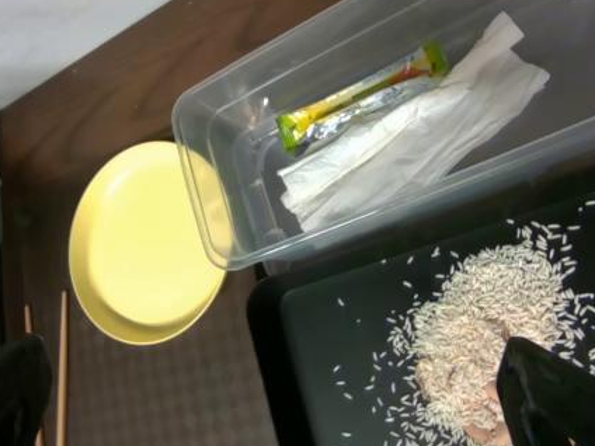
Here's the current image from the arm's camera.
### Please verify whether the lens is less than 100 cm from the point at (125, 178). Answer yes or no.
yes

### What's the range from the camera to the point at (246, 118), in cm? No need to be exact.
37 cm

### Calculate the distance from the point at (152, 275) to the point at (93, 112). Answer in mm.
204 mm

